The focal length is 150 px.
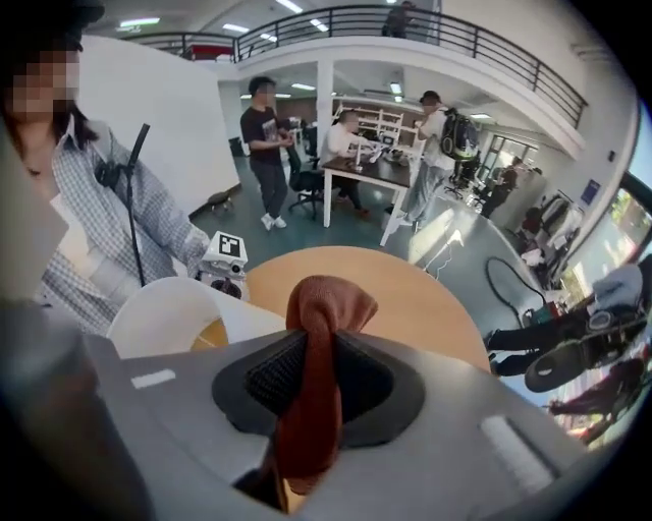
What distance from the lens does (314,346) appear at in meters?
0.099

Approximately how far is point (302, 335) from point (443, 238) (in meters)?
2.409

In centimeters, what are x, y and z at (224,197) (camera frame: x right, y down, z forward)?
(-136.5, -79.6, 181.9)

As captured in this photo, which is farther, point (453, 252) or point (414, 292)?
point (453, 252)

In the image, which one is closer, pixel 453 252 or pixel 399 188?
pixel 399 188

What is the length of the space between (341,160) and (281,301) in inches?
58.30

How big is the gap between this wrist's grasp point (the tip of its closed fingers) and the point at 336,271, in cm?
43.1

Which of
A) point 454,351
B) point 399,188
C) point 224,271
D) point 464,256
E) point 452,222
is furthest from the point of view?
point 452,222

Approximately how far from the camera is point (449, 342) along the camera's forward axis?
36.5cm

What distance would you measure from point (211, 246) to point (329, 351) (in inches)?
11.95

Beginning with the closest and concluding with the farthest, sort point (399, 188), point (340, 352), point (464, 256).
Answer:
point (340, 352) → point (399, 188) → point (464, 256)

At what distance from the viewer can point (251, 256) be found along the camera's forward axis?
4.978ft

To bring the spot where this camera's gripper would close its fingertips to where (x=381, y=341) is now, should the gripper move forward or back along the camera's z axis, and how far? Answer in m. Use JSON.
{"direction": "back", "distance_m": 0.021}

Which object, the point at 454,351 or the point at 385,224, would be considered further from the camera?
the point at 385,224

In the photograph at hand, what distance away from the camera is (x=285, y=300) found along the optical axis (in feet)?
1.498

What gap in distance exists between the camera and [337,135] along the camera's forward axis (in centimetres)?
132.0

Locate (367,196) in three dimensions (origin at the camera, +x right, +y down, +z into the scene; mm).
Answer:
(672, -929, 2279)

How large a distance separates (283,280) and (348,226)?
1.460 metres

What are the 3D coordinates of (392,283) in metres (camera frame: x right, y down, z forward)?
(0.238, 0.096, 0.506)

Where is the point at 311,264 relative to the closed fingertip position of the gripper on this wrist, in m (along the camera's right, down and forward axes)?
(-0.041, -0.024, 0.445)

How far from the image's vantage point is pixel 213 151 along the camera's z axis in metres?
1.738

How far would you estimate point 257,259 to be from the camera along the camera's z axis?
149.5cm

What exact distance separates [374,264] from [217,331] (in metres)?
0.573

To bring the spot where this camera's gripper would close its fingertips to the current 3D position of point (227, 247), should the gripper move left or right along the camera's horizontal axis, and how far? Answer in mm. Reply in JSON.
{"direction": "left", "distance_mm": 202}

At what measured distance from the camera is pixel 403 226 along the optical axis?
75.66 inches

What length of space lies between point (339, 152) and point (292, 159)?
0.505m

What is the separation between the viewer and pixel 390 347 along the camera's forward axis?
75 mm
